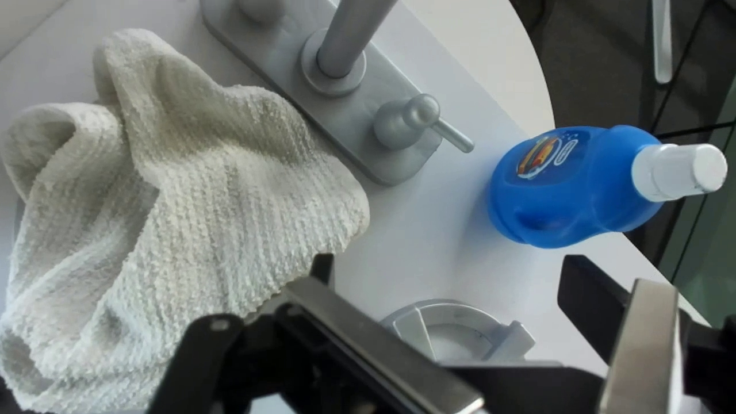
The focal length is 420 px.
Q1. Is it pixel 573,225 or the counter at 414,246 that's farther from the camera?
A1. The counter at 414,246.

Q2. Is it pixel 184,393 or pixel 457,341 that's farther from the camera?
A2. Pixel 457,341.

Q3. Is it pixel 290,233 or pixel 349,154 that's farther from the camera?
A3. Pixel 349,154.

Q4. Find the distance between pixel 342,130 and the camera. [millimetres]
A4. 241 millimeters.

